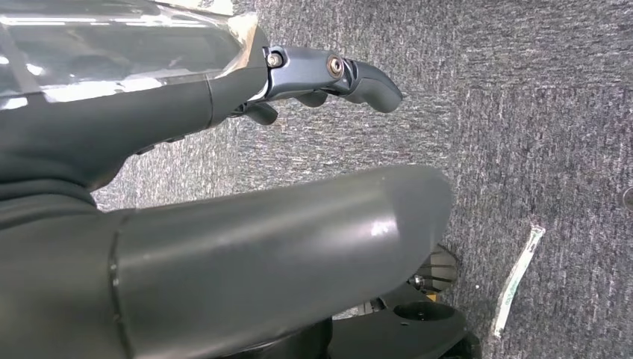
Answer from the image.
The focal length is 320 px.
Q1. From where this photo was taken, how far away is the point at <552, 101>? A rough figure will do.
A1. 245 mm

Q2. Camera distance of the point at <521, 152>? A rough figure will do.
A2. 252 mm

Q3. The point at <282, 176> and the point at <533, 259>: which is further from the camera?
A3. the point at <282, 176>

